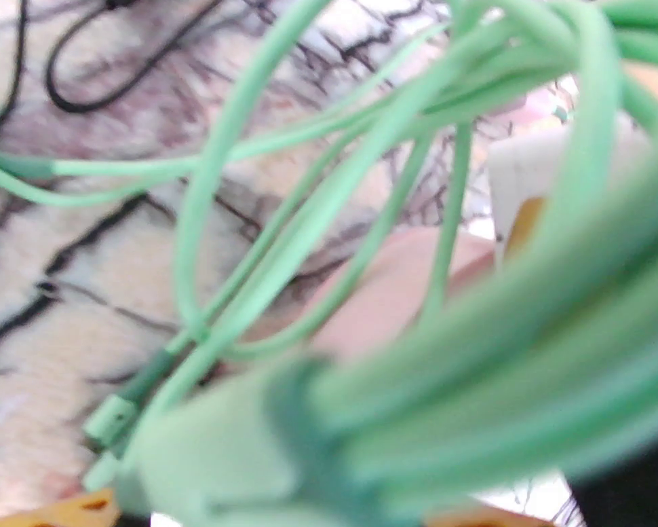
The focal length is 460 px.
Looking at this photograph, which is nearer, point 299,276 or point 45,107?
point 45,107

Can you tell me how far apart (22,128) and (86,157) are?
22 mm

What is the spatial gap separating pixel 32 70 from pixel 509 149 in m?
0.13

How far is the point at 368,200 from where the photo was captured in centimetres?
16.0

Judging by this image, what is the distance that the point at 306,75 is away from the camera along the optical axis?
0.493 ft

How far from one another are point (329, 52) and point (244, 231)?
0.08 m

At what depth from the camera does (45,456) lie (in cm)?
9.5

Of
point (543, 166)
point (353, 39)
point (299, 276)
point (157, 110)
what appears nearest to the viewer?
point (543, 166)

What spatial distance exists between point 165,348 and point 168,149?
57 millimetres

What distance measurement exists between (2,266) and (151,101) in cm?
6.4

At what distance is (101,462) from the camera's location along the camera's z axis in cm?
10.3

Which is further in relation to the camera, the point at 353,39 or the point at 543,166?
the point at 353,39

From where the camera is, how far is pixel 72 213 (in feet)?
0.35

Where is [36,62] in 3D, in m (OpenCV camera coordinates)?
(-0.082, -0.060, 0.100)

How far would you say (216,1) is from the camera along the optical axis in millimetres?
133

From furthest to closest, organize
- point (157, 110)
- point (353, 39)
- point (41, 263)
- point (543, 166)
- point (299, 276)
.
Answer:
point (353, 39)
point (299, 276)
point (157, 110)
point (41, 263)
point (543, 166)

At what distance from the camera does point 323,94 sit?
153 millimetres

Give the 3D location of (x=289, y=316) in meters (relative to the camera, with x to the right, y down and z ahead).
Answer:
(-0.012, 0.016, 0.139)

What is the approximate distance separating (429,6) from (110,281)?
0.634ft

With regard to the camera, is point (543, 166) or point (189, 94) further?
point (189, 94)

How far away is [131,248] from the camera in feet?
0.38

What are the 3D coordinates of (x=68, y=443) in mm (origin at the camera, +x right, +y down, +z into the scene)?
(-69, 48, 99)

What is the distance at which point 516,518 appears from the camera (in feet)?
0.23
